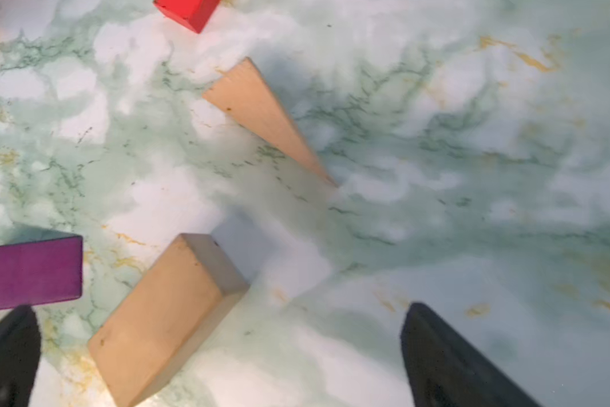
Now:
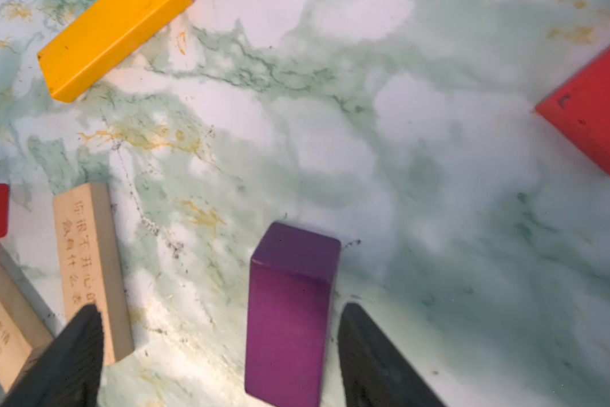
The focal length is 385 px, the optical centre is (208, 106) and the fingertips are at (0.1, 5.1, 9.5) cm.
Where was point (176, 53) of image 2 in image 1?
out of view
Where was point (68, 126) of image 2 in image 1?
out of view
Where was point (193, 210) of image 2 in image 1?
[0, 157]
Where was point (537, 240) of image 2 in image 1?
[172, 83]
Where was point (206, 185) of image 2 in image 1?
[7, 137]
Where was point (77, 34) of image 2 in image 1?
out of view
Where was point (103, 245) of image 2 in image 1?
out of view
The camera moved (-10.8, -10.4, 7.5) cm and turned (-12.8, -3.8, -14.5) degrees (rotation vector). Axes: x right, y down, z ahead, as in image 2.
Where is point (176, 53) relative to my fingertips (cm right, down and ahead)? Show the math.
Same point in image 1: out of view, so can't triangulate
Depth by eye ≈ 19.7 cm
Right of the camera = (x - centre x) × depth / focal length = (176 - 208) × 19.7 / 385 = -1.6 cm
Down from the camera = (y - centre y) × depth / focal length = (53 - 106) × 19.7 / 385 = -2.7 cm
Offset = (right, down, depth) - fingertips = (-1.6, -2.7, 19.7) - (0.1, 5.1, 9.5) = (-1.7, -7.8, 10.2) cm
Between the fingers? no
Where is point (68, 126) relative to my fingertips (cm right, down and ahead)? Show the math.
Same point in image 1: out of view, so can't triangulate
Depth by eye ≈ 21.5 cm
Right of the camera = (x - centre x) × depth / focal length = (68 - 208) × 21.5 / 385 = -7.8 cm
Down from the camera = (y - centre y) × depth / focal length = (126 - 106) × 21.5 / 385 = 1.1 cm
Offset = (right, down, depth) - fingertips = (-7.8, 1.1, 21.5) - (0.1, 5.1, 9.5) = (-7.9, -4.0, 12.0) cm
Between the fingers? no
